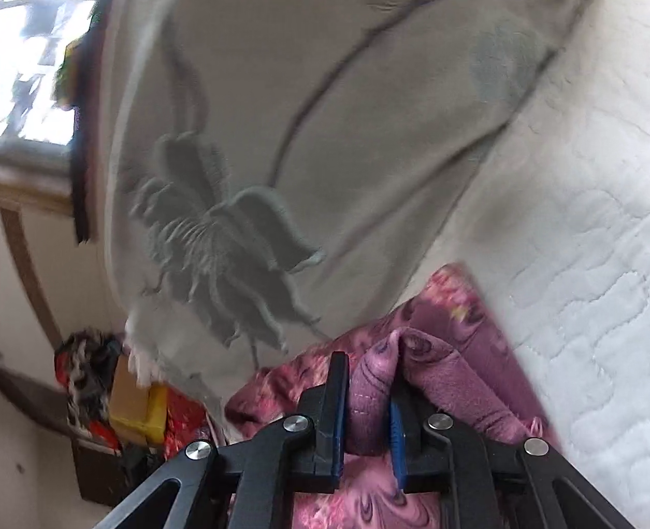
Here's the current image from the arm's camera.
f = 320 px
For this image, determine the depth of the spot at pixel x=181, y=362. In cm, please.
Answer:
32.9 cm
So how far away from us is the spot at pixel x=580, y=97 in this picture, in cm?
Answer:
9.5 cm
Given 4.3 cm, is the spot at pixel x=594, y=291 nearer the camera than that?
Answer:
no
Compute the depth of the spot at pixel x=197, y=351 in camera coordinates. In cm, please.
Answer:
29.4 cm
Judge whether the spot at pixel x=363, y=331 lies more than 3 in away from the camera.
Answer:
yes
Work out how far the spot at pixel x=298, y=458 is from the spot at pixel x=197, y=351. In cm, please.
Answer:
26.0 cm
